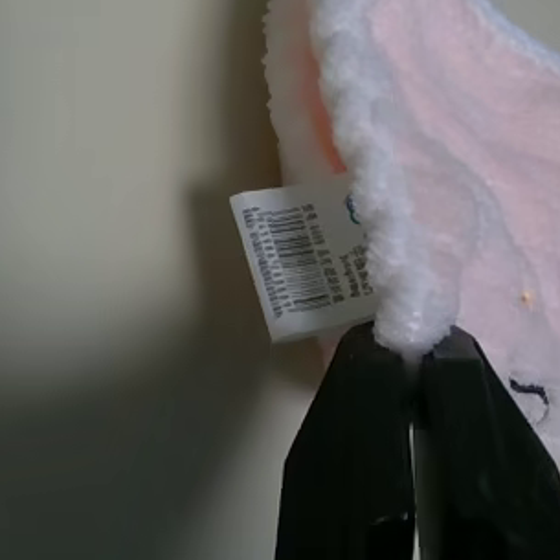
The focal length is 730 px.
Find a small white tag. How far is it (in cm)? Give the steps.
Pixel: (298, 259)
Edge pixels: (287, 188), (329, 329)
Apparent size = sqrt((329 - 287)^2 + (329 - 188)^2) = 147 px
True size ≈ 2.4 cm
Depth = focal length * true size / apparent size = 730 * 2.4 / 147 = 11.9 cm
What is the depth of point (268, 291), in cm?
11.7
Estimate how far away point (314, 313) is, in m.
0.118
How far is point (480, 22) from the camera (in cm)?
15.3
